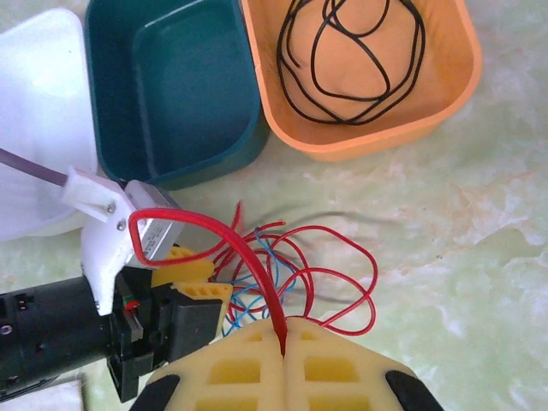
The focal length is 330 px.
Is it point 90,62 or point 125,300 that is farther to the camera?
point 90,62

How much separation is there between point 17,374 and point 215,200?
0.677ft

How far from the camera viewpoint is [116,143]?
0.333 metres

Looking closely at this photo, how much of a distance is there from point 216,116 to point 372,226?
7.72 inches

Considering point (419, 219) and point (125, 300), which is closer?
point (125, 300)

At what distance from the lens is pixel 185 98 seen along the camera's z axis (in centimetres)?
37.0

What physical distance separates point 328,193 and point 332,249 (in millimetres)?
52

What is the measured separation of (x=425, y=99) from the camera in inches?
11.70

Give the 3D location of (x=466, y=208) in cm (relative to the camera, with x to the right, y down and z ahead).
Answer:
(16.0, 0.2, 27.9)

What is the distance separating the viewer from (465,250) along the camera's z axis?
273 mm

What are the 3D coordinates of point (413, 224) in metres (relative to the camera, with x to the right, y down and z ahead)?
(0.118, 0.016, 0.288)

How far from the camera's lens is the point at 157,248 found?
202mm

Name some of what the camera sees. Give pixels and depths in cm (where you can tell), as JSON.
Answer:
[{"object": "black cable", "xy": [351, 51]}, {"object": "orange bin", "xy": [377, 137], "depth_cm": 24.4}, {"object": "red cable", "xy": [257, 265]}]

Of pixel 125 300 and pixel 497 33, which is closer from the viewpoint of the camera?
pixel 125 300

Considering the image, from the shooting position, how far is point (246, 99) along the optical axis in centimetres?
34.7

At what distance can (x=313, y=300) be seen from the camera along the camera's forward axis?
299mm

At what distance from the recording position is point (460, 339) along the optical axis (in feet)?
0.862

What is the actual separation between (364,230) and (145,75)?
306 millimetres
